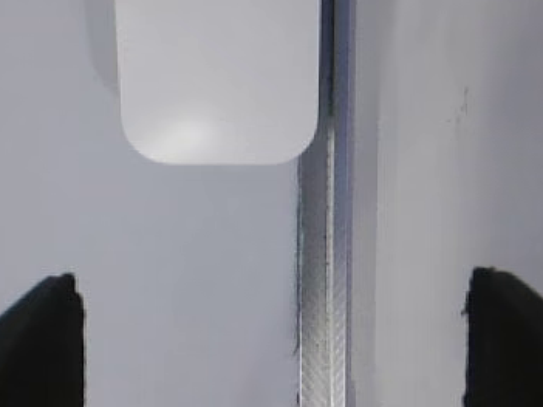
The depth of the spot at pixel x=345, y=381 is 291 millimeters.
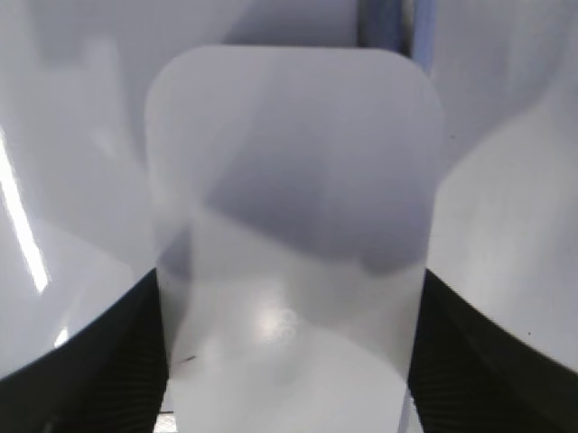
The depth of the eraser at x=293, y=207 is 95 millimeters.
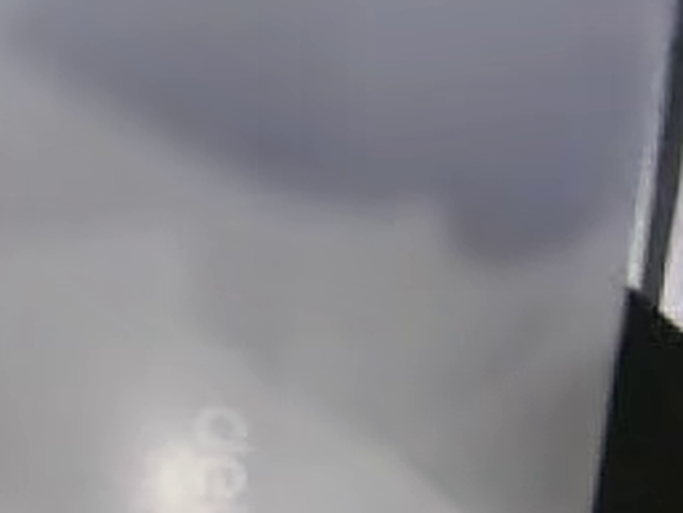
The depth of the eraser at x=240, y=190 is 97 millimeters.
